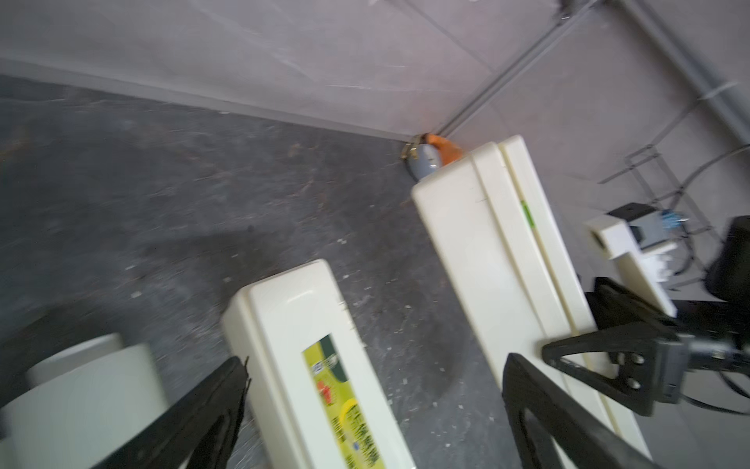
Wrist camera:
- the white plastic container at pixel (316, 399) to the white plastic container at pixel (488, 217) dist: 19.2 cm
